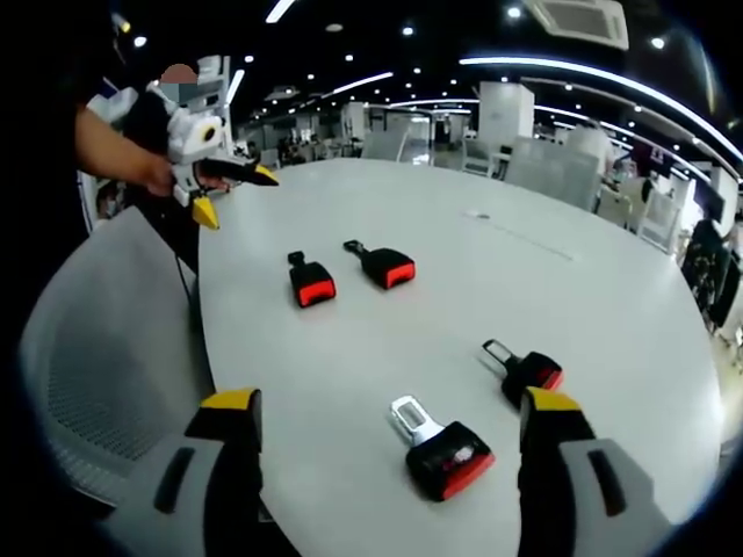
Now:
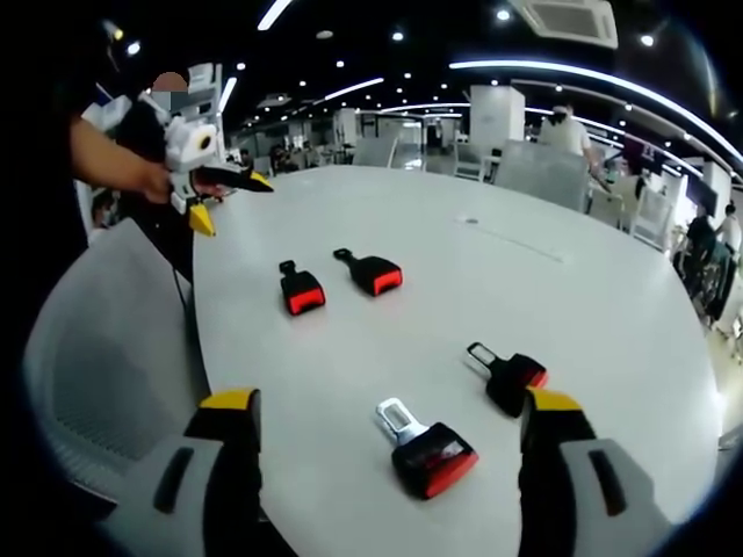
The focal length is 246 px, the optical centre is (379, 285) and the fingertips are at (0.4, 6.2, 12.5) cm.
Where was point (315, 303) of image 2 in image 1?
[325, 295]
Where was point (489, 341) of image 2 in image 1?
[504, 338]
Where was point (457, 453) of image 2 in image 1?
[475, 454]
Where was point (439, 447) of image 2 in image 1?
[456, 448]
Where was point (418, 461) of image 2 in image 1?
[434, 462]
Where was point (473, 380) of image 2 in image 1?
[488, 378]
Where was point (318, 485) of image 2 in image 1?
[327, 486]
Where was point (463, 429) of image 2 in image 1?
[480, 429]
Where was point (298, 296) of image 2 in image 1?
[308, 288]
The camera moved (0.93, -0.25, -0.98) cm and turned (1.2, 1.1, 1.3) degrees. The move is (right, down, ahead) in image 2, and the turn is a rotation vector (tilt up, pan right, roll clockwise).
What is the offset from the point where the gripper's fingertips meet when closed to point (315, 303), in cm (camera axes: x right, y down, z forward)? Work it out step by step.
Match in image 1: (325, 295)
Lens distortion: small
With the camera's turn undone = (325, 295) rotated by (-1.2, -1.1, -1.3) degrees = (320, 302)
Parallax in x = 320 − 315 = 5 px, too small to triangulate
Estimated depth ≈ 30.3 cm
Right of the camera ≈ -8.1 cm
Down from the camera ≈ 2.3 cm
From the fingertips = (right, down, depth) − fingertips = (-8.1, 2.3, 30.3) − (0.4, 6.2, 12.5) = (-8.5, -3.9, 17.8) cm
Between the fingers? no
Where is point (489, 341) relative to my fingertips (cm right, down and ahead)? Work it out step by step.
Match in image 1: (504, 338)
Lens distortion: too large to triangulate
Estimated depth ≈ 25.2 cm
Right of the camera ≈ 12.4 cm
Down from the camera ≈ 6.3 cm
From the fingertips = (right, down, depth) − fingertips = (12.4, 6.3, 25.2) − (0.4, 6.2, 12.5) = (12.0, 0.1, 12.7) cm
Between the fingers? no
